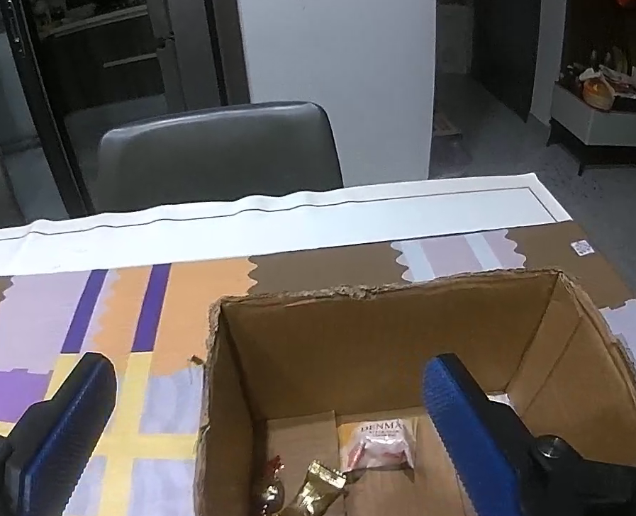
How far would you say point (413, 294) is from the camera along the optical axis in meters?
0.259

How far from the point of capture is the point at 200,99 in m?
1.396

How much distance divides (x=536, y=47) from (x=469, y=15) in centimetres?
92.9

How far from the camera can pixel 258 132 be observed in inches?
24.44

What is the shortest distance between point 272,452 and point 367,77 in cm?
119.5

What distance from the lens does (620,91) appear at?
5.678ft

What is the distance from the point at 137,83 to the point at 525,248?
10.393 feet

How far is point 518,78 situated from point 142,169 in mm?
2716

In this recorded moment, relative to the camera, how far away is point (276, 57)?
1184 millimetres

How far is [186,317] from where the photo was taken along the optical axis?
17.52 inches

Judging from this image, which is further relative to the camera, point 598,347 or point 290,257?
point 290,257

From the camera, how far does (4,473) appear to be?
0.058m

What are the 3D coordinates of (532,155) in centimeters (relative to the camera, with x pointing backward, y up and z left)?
(-218.9, 55.3, -121.1)

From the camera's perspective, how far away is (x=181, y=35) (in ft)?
4.168

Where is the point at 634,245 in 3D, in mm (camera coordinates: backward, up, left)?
(-1590, 38, -1435)

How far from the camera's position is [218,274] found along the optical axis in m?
0.496

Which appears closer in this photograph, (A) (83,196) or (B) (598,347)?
(B) (598,347)

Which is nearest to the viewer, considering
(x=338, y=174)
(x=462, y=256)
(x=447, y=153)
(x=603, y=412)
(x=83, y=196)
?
(x=603, y=412)

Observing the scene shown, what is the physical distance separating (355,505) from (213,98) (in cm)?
133.7

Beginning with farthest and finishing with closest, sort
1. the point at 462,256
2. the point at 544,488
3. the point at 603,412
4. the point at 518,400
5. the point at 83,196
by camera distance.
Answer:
the point at 83,196 → the point at 462,256 → the point at 518,400 → the point at 603,412 → the point at 544,488

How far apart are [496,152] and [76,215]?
6.904 feet

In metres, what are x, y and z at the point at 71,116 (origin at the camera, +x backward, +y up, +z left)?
(-2.905, 1.112, 1.914)

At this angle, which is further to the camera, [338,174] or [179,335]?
[338,174]
